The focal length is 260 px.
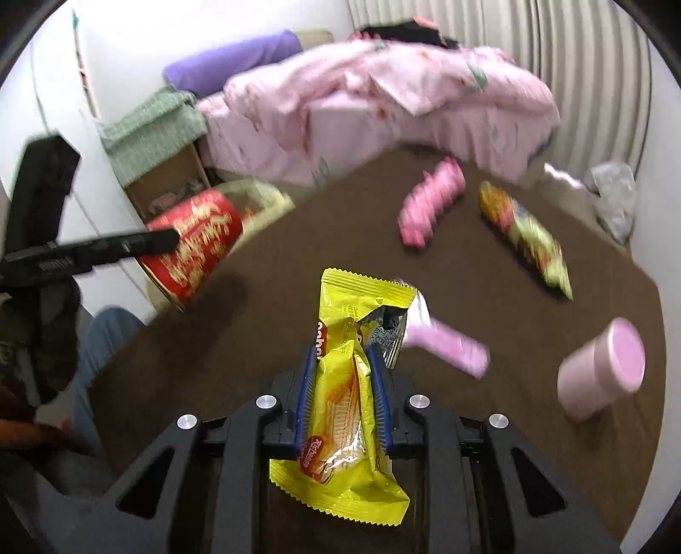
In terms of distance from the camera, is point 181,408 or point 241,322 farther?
point 241,322

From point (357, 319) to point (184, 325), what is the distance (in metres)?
0.174

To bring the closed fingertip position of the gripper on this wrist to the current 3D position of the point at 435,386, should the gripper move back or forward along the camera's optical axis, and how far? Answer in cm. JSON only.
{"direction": "forward", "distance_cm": 3.4}

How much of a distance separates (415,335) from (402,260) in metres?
0.076

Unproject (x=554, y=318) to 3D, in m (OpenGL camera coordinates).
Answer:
(0.195, -0.029, -0.180)

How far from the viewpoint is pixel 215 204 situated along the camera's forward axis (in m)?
0.182

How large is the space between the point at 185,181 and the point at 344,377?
2211 mm

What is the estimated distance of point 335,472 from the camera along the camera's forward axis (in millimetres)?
92

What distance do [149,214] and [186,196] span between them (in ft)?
1.171

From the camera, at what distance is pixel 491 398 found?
0.496 ft

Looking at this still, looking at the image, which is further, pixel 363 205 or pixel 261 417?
pixel 363 205

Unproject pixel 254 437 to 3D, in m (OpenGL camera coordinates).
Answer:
(-0.024, -0.041, -0.061)

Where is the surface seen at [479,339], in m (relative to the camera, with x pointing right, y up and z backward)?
(0.106, -0.041, -0.180)

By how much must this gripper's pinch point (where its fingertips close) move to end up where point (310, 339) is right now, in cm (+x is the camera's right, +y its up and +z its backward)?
(-2.4, -0.3, -6.6)

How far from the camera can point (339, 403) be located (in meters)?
0.103

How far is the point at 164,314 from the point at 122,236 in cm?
12.1

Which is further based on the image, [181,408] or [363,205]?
[363,205]

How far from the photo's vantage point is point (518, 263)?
22.1cm

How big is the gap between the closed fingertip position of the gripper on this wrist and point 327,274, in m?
0.045

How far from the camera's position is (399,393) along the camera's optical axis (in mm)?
86

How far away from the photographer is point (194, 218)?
169mm

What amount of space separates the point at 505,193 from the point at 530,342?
22.5 cm

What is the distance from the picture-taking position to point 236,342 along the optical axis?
0.647 feet

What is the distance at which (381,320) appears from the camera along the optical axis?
129 millimetres

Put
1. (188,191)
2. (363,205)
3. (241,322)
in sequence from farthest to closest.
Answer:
(188,191) → (363,205) → (241,322)

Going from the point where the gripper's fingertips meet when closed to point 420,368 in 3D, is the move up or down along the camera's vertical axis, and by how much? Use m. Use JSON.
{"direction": "down", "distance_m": 0.021}

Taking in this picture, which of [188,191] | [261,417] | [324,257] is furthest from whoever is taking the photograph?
[188,191]
